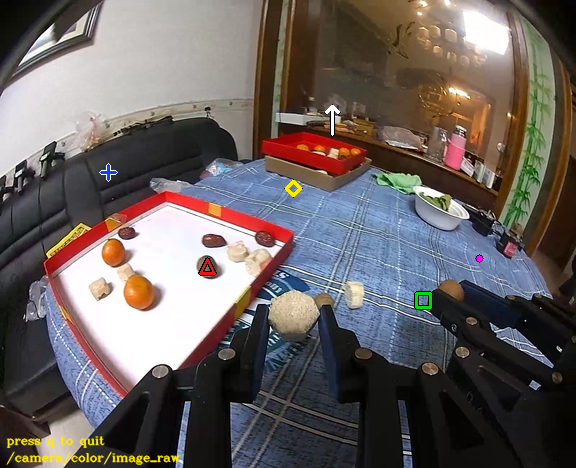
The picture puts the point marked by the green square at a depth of 244 mm.
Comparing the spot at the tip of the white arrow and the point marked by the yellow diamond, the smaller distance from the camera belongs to the point marked by the yellow diamond.
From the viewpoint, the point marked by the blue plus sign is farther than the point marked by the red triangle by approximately 535 mm.
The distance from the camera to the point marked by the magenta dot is 330 mm.
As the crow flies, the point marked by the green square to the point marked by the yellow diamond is 356 mm.
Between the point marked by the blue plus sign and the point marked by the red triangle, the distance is 1053 mm.
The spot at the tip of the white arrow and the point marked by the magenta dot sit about 1110 mm from each other.
